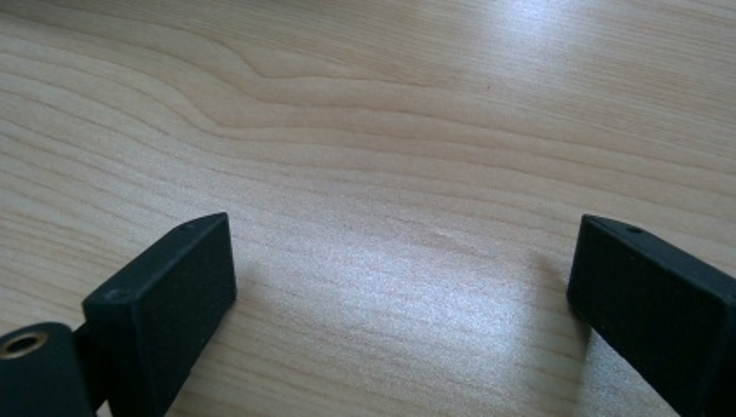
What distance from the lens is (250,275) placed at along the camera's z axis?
0.109 meters

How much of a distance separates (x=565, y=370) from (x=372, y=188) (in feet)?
0.242

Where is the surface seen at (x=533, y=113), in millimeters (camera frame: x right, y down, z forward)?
(61, -35, 139)

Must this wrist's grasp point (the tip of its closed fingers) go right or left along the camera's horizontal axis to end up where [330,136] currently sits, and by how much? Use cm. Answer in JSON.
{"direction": "left", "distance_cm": 2.2}

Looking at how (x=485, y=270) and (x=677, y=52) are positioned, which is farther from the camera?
(x=677, y=52)

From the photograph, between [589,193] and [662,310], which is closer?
[662,310]

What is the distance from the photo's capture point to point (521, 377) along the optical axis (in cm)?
9.5

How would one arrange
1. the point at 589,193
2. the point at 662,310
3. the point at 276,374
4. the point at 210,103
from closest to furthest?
1. the point at 662,310
2. the point at 276,374
3. the point at 589,193
4. the point at 210,103

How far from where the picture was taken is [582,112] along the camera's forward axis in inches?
5.47

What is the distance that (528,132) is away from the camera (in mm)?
134

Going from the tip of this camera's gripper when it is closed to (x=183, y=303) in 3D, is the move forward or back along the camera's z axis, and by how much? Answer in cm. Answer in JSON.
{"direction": "back", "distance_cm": 4.5}

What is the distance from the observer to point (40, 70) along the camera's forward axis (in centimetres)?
15.4

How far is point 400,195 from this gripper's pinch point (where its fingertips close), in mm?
15

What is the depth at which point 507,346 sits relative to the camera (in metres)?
0.099

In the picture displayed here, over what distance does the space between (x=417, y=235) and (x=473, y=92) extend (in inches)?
2.56

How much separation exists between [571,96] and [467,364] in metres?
0.108

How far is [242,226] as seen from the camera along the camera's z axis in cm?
11.7

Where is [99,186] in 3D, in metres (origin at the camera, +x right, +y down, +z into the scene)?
(-0.089, -0.007, 0.125)

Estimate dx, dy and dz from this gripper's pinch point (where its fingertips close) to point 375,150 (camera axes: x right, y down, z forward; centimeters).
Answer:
(-0.6, -2.7, 1.9)

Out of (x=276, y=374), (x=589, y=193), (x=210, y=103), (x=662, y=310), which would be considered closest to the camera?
(x=662, y=310)

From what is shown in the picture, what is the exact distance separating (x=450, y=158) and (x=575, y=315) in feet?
0.197

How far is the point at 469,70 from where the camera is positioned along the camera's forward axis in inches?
5.92

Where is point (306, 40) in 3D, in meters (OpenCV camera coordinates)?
(-0.026, -0.072, 0.161)

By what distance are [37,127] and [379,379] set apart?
15.1 centimetres

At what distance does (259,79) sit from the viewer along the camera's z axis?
0.150 metres

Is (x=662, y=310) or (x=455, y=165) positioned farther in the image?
(x=455, y=165)

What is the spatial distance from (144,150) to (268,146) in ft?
0.144
